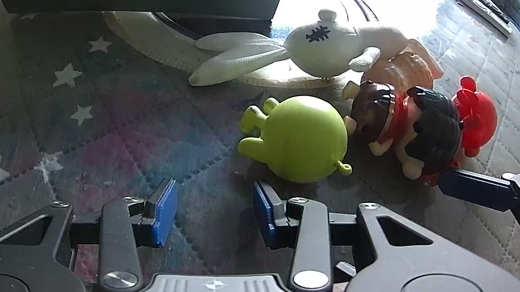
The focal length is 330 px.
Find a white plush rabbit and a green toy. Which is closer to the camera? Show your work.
White plush rabbit: at (329, 47), depth ≈ 22.6 cm
Green toy: at (302, 142), depth ≈ 16.0 cm
Depths: 16.0 < 22.6
Closer to the camera: green toy
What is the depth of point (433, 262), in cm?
5.5
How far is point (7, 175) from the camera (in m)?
0.167
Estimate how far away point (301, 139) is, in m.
0.160
